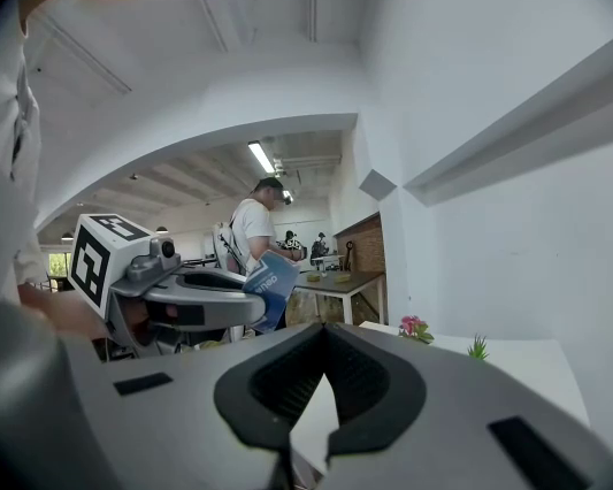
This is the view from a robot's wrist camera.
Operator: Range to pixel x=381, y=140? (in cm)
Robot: I'd say 100.7 cm.
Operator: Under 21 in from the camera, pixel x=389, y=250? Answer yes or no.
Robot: no
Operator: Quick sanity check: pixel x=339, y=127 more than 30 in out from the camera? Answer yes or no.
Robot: yes
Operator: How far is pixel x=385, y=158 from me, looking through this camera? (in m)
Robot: Depth: 1.004 m.
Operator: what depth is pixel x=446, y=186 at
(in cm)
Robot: It's about 75.7 cm away.
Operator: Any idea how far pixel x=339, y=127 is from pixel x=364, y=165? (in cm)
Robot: approx 46.1 cm
